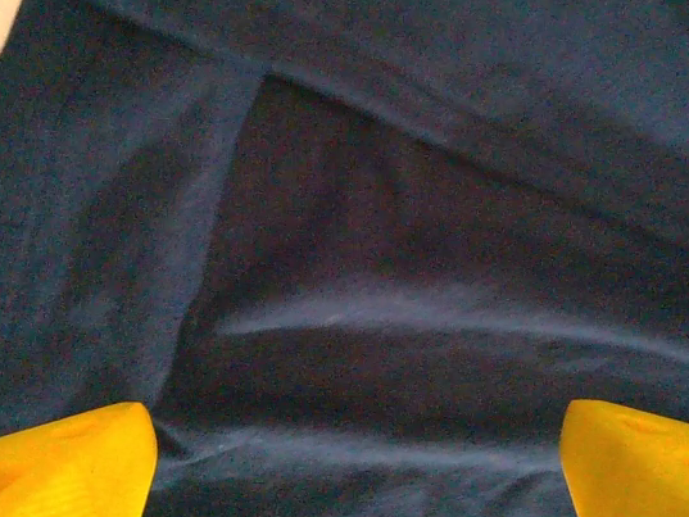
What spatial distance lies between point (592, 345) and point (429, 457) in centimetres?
6.7

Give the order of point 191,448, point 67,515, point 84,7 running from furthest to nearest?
point 191,448 > point 84,7 > point 67,515

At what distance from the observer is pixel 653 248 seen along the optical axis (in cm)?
17.0

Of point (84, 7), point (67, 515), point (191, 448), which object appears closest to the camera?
point (67, 515)

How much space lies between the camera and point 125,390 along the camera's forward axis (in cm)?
15.2

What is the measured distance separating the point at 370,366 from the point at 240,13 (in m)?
0.113

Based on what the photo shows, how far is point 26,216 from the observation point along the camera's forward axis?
0.463 ft

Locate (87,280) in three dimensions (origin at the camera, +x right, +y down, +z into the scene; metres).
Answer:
(-0.074, 0.006, 0.146)

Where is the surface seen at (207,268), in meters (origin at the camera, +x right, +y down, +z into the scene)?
(-0.041, 0.003, 0.150)

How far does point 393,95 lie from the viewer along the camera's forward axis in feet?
0.492

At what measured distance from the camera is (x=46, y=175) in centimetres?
14.0

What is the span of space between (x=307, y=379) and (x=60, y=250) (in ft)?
0.268

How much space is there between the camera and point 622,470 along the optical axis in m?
0.074

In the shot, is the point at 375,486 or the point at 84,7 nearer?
the point at 84,7

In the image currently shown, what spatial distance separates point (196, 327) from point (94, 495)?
0.078 metres

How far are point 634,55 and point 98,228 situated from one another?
17.4cm

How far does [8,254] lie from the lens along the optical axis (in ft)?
0.466

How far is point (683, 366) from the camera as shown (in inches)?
7.04

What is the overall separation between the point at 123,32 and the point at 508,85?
114mm

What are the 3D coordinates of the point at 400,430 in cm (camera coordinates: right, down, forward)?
(1.9, 5.6, 16.7)

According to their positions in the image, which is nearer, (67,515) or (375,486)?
(67,515)

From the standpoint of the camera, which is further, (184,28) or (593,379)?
(593,379)

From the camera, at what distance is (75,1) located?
0.134 meters
